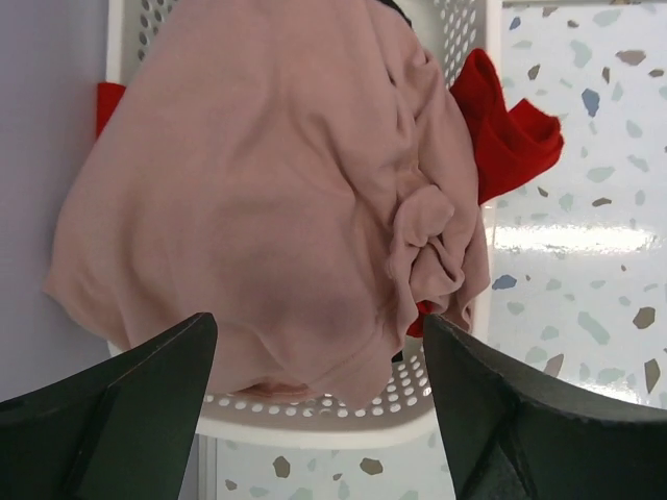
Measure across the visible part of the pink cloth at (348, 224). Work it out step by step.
Actual span ≈ 21.1 cm
Endpoints: (118, 109), (481, 290)
Span in pixels = √((481 − 118)² + (290 − 109)²) = 406 px
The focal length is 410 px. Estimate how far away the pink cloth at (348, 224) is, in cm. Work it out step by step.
Distance = focal length × actual span ÷ span in pixels = 410 × 21.1 ÷ 406 = 21.3 cm
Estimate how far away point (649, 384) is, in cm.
31.3
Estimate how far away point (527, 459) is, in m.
0.068
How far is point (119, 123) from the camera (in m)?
0.201
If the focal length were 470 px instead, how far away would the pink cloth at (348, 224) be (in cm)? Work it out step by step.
Distance = focal length × actual span ÷ span in pixels = 470 × 21.1 ÷ 406 = 24.4 cm
